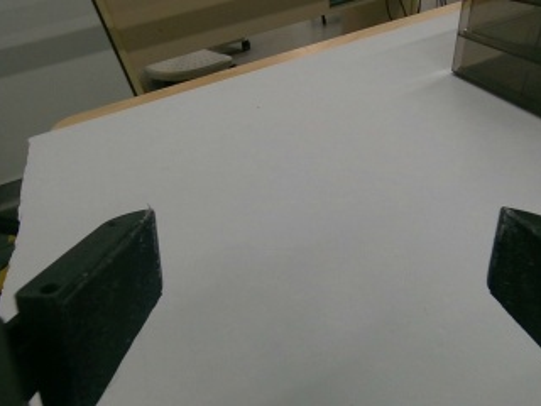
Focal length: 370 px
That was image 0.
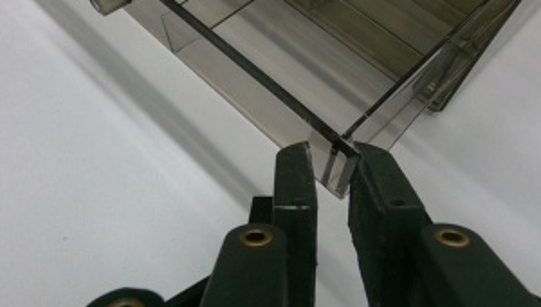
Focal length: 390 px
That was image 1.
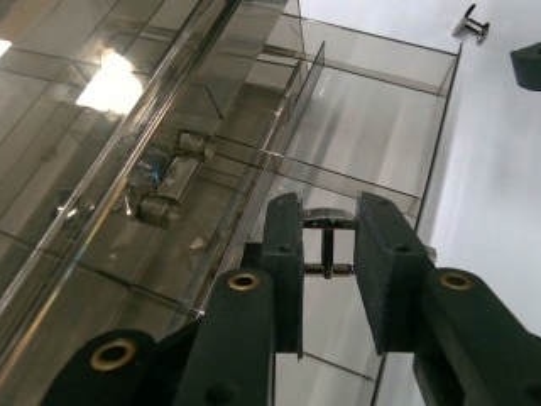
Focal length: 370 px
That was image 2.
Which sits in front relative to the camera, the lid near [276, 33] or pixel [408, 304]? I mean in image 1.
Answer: Pretty sure it's pixel [408, 304].
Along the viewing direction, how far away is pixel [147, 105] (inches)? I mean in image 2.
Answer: That's 4.5 inches.
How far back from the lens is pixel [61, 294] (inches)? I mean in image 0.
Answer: Roughly 2.4 inches from the viewpoint.
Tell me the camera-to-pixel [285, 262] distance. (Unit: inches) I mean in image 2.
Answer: The camera is 3.1 inches from pixel [285, 262].
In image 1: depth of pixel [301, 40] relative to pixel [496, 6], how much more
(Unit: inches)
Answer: 3.1 inches farther.
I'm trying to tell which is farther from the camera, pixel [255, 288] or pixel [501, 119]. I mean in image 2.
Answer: That's pixel [501, 119].
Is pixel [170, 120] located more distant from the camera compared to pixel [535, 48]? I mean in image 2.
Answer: No.
